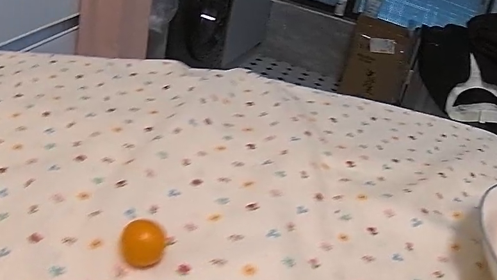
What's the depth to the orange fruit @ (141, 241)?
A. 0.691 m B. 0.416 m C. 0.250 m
C
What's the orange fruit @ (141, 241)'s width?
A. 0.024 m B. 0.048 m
A
